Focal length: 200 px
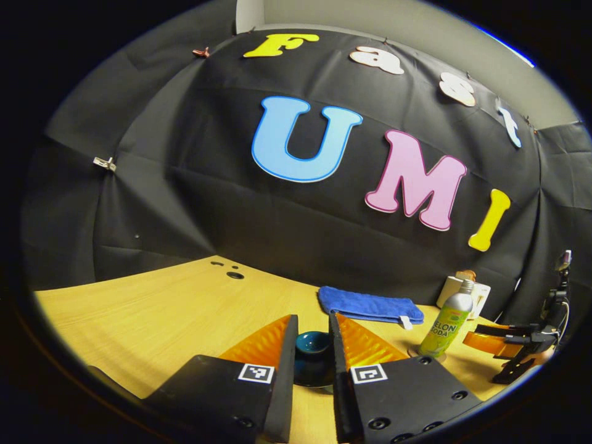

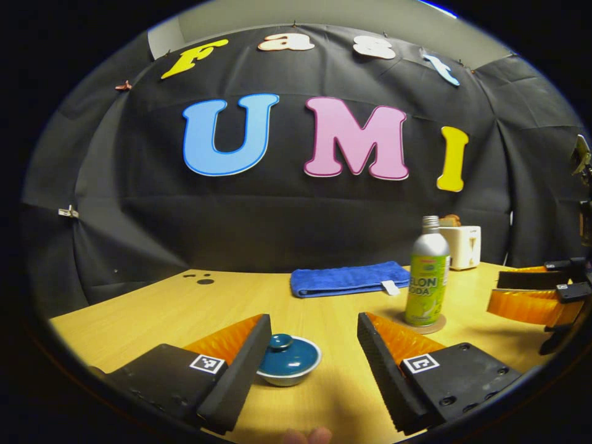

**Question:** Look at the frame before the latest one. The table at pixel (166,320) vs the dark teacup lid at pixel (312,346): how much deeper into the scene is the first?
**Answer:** 11.8 cm

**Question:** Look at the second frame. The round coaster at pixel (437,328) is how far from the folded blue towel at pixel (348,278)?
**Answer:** 30.0 cm

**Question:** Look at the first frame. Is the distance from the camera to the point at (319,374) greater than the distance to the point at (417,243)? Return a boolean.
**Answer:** false

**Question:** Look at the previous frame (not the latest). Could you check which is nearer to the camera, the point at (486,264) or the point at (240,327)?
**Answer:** the point at (240,327)

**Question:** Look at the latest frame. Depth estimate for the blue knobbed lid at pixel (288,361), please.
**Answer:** 13.0 cm

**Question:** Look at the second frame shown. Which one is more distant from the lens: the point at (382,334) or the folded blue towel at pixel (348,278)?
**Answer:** the folded blue towel at pixel (348,278)

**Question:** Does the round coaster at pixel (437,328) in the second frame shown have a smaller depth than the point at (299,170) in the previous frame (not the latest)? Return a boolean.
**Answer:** true

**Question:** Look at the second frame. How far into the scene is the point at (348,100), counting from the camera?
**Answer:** 57.3 cm

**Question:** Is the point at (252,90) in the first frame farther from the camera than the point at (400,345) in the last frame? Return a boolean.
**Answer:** true

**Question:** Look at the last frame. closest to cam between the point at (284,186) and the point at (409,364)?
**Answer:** the point at (409,364)

